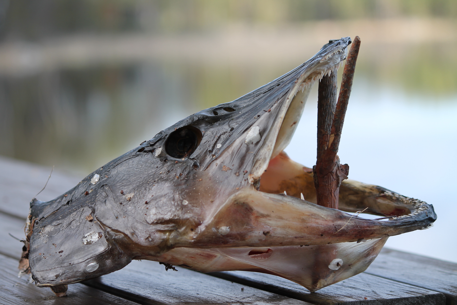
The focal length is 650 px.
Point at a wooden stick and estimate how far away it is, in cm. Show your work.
Location: (333, 132)
Edges: (323, 205), (356, 36)
Apparent size = sqrt((356 - 323)**2 + (205 - 36)**2) = 172 px
Real size ~ 8.5 cm
Distance from the camera = focal length * real size / apparent size = 650 * 8.5 / 172 = 32.1 cm
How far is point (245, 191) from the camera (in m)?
0.300
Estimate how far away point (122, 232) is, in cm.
30.9
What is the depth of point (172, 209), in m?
0.305
